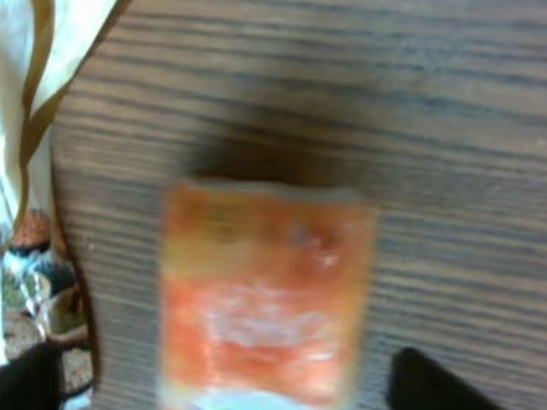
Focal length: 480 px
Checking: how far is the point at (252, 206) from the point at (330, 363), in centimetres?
approx. 4.6 cm
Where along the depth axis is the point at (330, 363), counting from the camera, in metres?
approx. 0.127 m
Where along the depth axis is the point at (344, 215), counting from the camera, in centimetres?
approx. 12.0 cm
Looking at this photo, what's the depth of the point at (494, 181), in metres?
approx. 0.136 m
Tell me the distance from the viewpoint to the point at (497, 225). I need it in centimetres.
approx. 13.8 cm
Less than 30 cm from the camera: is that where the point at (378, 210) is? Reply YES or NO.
YES
